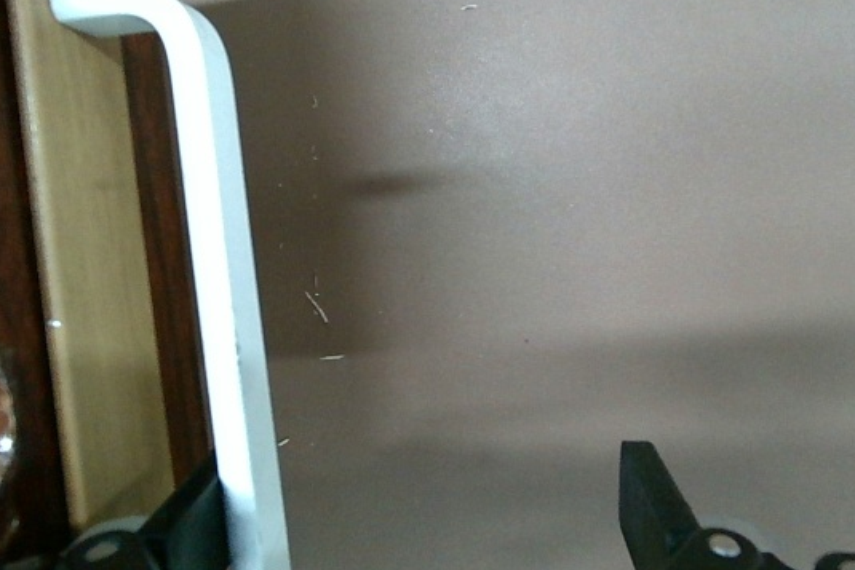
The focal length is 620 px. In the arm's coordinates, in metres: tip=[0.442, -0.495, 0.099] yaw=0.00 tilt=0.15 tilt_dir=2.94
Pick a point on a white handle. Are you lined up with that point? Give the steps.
White handle: at (106, 8)
Where the gripper would land: (491, 350)
Error right in the image: about -0.060 m
Error up in the image: about 0.110 m
Image right, in the arm's axes = (cos(yaw), sin(yaw)) = (cos(0.00), sin(0.00)) = (1.000, 0.000)
Image up, in the arm's axes = (-sin(yaw), cos(yaw)) = (0.000, 1.000)
Move = error right * image right + error up * image up = -0.060 * (1.000, 0.000) + 0.110 * (0.000, 1.000) = (-0.060, 0.110) m
Target = tip + move = (0.442, -0.495) + (-0.060, 0.110) = (0.382, -0.385) m
Distance to move = sqrt((-0.060)^2 + 0.110^2) = 0.125 m
Lined up (within 0.02 m)? 0.125 >= 0.02, so no
